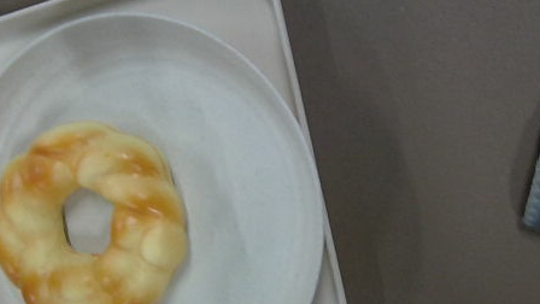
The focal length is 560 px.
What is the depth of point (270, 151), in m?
0.281
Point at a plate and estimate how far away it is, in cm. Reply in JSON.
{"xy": [157, 79], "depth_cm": 29.6}
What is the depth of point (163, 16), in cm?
29.8
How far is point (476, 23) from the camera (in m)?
0.259
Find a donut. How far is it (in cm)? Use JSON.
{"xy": [91, 292], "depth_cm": 27.7}
